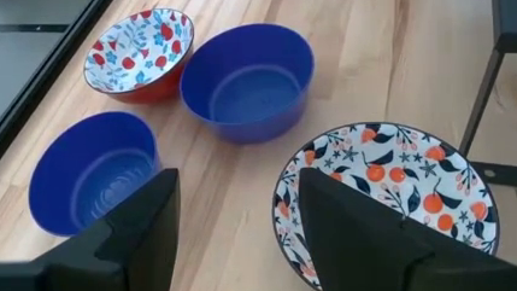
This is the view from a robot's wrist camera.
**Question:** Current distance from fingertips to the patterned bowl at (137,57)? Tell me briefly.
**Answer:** Right now, the patterned bowl at (137,57) is 0.357m from the gripper tips.

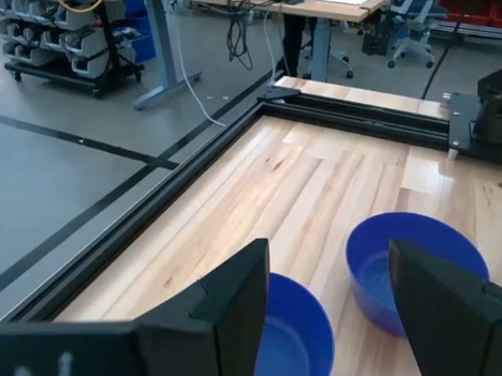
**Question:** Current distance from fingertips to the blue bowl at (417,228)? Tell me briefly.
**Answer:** Right now, the blue bowl at (417,228) is 0.255m from the gripper tips.

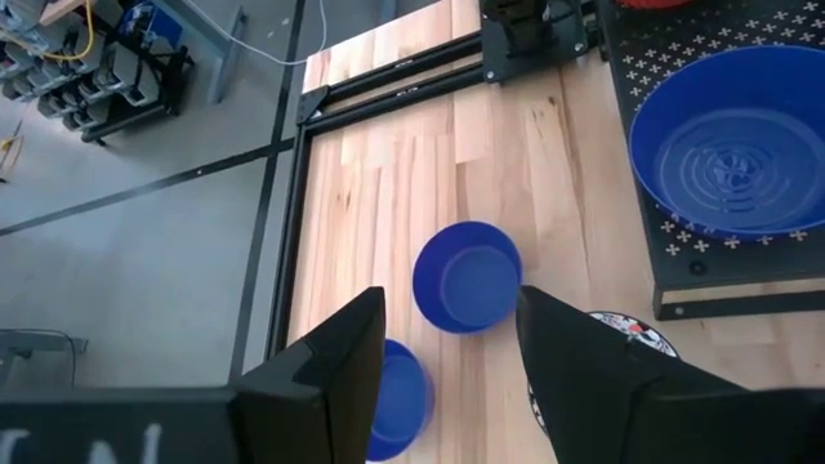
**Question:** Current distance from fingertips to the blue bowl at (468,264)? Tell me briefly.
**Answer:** Right now, the blue bowl at (468,264) is 0.372m from the gripper tips.

